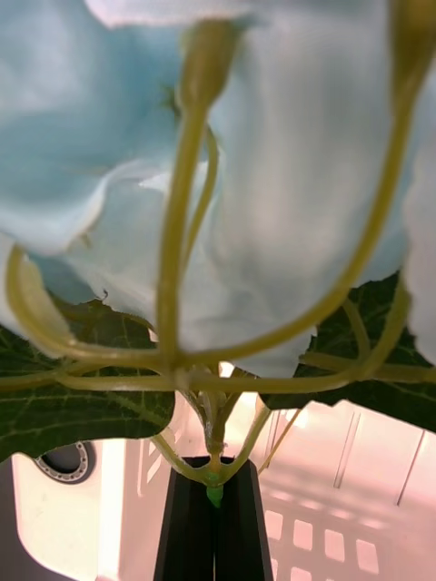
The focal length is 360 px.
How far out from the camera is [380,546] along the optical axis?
0.287 metres

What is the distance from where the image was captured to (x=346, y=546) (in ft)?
0.933

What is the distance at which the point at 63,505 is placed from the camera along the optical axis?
40.6 centimetres

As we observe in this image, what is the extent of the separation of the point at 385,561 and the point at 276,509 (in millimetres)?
89

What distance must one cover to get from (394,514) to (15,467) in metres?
0.397

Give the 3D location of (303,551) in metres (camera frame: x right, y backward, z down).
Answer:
(0.069, -0.278, 0.206)

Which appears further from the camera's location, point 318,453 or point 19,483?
point 19,483

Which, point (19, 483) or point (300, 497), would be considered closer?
point (300, 497)

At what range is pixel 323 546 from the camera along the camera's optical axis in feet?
0.926

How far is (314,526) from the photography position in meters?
0.296

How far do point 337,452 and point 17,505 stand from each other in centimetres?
38.8

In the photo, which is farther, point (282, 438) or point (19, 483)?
point (19, 483)

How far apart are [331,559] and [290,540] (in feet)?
0.108

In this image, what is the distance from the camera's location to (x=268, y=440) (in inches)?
11.81

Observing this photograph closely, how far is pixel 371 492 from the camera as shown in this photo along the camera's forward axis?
11.36 inches

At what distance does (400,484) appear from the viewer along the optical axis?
281mm

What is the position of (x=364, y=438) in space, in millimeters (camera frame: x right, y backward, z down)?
(117, -278, 116)
